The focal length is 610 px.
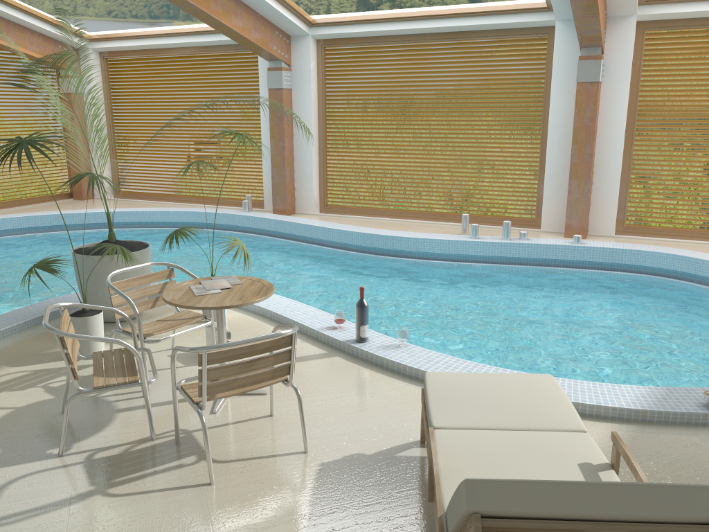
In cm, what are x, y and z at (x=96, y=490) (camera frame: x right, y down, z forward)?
(-128, 112, 305)

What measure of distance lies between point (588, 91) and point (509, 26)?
1605mm

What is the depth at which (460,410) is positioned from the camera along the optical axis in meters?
2.93

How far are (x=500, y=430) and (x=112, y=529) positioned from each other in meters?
1.81

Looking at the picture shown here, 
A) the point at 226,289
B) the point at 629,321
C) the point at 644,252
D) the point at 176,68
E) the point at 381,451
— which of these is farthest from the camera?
the point at 176,68

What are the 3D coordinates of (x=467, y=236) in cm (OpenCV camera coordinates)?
(161, -42, 874)

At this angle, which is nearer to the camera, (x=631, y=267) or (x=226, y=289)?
(x=226, y=289)

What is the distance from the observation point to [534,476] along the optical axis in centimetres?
239

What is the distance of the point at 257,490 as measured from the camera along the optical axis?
3.05 meters

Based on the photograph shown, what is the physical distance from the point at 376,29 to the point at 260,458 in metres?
8.14

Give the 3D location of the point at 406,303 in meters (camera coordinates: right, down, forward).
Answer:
(0.58, 0.42, 6.83)

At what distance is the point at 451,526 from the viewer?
191 centimetres

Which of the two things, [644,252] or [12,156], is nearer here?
[12,156]

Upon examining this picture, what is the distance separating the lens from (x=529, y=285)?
7503mm

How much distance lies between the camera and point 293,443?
11.4 feet

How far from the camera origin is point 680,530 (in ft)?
5.23

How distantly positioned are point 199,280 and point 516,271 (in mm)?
5155

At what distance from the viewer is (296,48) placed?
1047cm

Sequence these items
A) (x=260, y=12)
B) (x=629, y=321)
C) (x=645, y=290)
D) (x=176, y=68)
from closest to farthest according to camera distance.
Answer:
(x=629, y=321) < (x=645, y=290) < (x=260, y=12) < (x=176, y=68)

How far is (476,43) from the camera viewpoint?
9.68 metres

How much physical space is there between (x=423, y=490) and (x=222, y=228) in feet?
28.4

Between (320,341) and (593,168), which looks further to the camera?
(593,168)

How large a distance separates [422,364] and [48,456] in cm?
240
